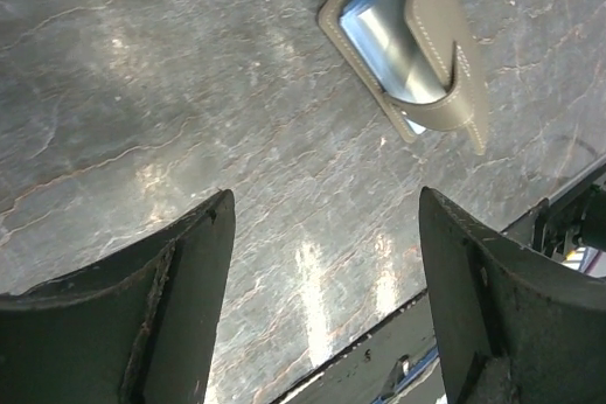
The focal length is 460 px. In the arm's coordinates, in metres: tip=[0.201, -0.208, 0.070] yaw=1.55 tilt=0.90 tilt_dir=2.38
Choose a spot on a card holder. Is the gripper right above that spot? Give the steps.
Card holder: at (385, 14)
Where the gripper would land: (229, 159)
Error right in the picture ≈ 0.070 m
Error up in the picture ≈ 0.060 m
Picture right, in the arm's axes = (cos(yaw), sin(yaw)) = (cos(1.55), sin(1.55)) = (0.021, 1.000)
Picture up, in the arm's axes = (-sin(yaw), cos(yaw)) = (-1.000, 0.021)
Move = error right · picture right + error up · picture up = 0.070 · (0.021, 1.000) + 0.060 · (-1.000, 0.021) = (-0.059, 0.071) m
Goal = tip + move = (0.201, -0.208) + (-0.059, 0.071) = (0.142, -0.137) m
Length of the move = √((-0.059)² + 0.071²) = 0.092 m
Lined up (within 0.02 m)? 0.092 ≥ 0.02, so no
